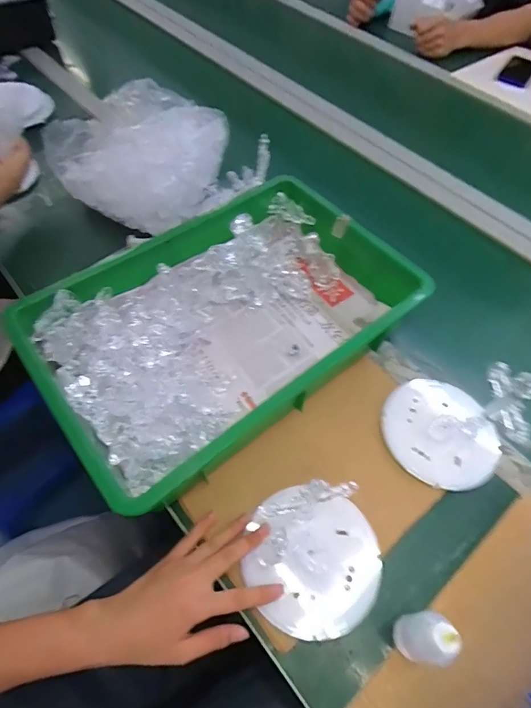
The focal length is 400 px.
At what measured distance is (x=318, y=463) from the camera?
0.438 m

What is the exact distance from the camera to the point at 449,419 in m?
0.463

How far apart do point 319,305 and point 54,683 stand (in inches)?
21.00

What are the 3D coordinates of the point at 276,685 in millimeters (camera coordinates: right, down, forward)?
(12, 356, 434)

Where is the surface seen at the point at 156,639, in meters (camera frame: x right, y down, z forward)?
(-0.091, 0.238, 0.337)

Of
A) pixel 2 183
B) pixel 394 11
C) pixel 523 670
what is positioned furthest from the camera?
pixel 394 11

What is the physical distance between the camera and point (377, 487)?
434 millimetres

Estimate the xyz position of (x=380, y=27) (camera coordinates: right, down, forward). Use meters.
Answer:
(0.298, -0.844, 1.043)

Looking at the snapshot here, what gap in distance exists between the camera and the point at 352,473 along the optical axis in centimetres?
43.7

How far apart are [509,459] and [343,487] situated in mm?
239

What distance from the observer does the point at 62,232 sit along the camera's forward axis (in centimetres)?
74.8

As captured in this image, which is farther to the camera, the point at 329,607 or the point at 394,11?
the point at 394,11

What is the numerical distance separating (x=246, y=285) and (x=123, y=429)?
24.9 centimetres

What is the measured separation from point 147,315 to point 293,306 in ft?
0.631

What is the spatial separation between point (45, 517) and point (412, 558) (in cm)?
98.8

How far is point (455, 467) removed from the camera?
44.3 cm

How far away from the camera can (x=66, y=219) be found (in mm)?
714

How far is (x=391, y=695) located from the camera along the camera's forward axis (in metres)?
0.341

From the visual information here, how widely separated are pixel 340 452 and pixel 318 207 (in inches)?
13.39

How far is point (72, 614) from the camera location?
0.343m

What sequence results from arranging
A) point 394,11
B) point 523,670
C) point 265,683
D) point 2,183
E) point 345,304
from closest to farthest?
point 523,670, point 265,683, point 345,304, point 2,183, point 394,11

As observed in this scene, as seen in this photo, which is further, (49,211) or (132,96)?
(49,211)
